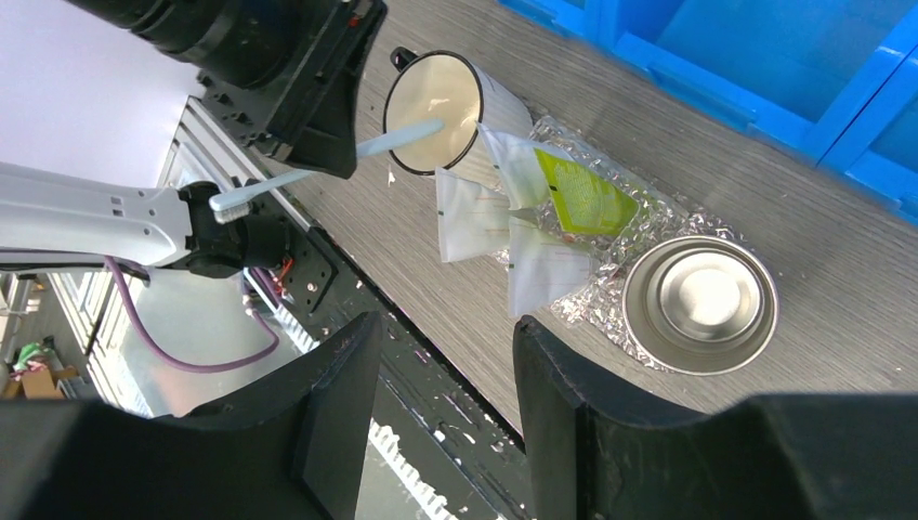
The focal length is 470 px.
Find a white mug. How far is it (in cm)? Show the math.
Pixel: (444, 89)
Opposite edges: (386, 104), (530, 131)
Size in pixels = √((530 − 386)² + (131 − 104)²) = 147 px
Actual size ≈ 11.4 cm
Distance = focal length × actual size / size in pixels = 470 × 11.4 / 147 = 36.4 cm
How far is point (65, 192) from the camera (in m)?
0.353
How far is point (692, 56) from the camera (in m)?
0.330
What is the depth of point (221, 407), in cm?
7.4
